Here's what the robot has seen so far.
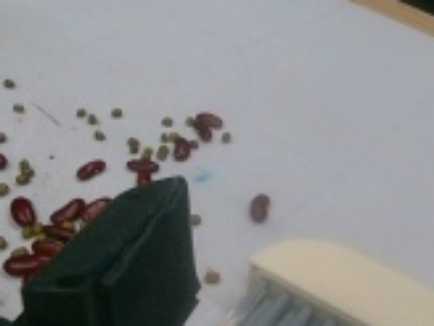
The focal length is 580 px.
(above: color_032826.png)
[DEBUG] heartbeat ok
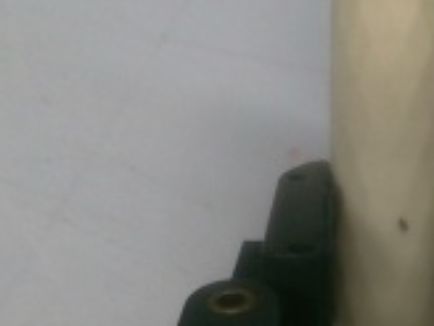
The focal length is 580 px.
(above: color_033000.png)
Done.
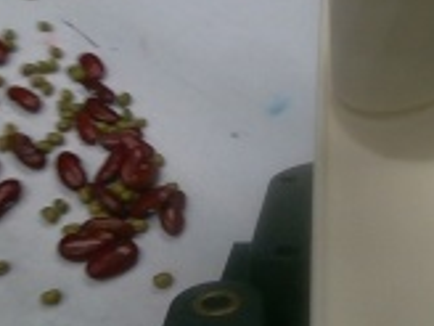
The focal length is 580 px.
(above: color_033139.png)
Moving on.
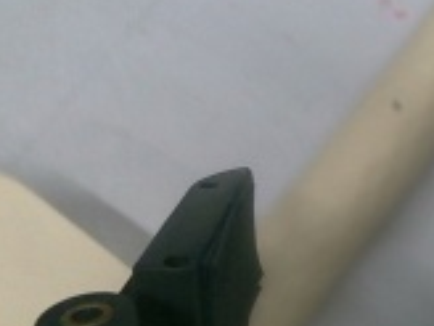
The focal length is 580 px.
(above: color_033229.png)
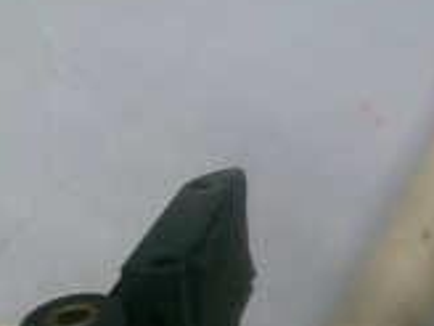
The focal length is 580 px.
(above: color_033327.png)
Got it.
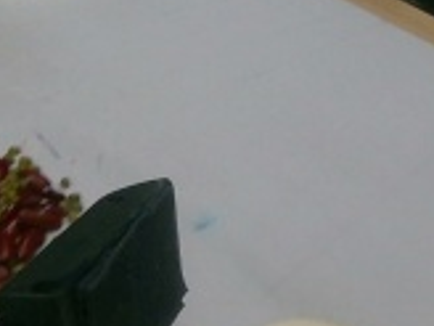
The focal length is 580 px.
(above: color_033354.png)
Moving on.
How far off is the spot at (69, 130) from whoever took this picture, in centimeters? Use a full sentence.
The spot at (69, 130) appears at a camera distance of 30.5 cm.
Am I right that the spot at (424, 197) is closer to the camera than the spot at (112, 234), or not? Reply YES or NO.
NO
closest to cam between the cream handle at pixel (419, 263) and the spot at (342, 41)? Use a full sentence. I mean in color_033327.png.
Of the cream handle at pixel (419, 263) and the spot at (342, 41), the shallower in depth is the cream handle at pixel (419, 263).
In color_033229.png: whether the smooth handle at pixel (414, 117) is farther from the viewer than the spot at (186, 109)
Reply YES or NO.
NO
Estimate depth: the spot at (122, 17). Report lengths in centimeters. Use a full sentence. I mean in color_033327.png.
From where the picture was taken, the spot at (122, 17) is about 20.8 cm away.
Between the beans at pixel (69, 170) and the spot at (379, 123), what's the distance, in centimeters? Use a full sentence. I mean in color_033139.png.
From the beans at pixel (69, 170) to the spot at (379, 123) it is 13.6 cm.
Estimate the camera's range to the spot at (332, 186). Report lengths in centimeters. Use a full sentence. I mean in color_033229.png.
Relative to the camera, the spot at (332, 186) sits at a depth of 12.5 cm.
